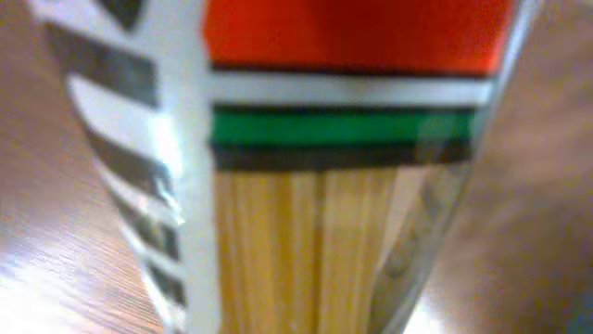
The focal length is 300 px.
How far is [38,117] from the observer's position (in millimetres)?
223

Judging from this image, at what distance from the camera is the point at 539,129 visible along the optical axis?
24.7 cm

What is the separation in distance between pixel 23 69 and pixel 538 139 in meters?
0.406

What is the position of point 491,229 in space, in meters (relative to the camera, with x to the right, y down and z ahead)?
(0.167, 0.053, 0.256)

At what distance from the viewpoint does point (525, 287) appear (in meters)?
0.265

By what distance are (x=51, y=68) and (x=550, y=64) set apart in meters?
0.387

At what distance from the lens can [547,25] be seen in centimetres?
23.6

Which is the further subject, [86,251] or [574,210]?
[574,210]

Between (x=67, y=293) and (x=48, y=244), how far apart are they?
0.043 meters

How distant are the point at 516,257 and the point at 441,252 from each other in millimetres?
69

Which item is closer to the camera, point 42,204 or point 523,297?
point 42,204

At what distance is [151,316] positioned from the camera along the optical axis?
0.815 feet

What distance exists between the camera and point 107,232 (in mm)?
237

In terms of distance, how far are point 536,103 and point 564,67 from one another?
36mm

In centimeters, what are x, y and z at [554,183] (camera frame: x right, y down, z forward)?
(22.0, 1.3, 25.4)

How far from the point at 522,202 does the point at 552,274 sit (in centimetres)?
7.5

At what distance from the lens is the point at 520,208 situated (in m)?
0.255

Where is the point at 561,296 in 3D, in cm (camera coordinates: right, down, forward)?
(23.9, 11.5, 26.8)

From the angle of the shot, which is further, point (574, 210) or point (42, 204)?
point (574, 210)

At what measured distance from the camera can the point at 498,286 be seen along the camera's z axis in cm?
26.4

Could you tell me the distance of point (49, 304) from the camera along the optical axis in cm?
24.1
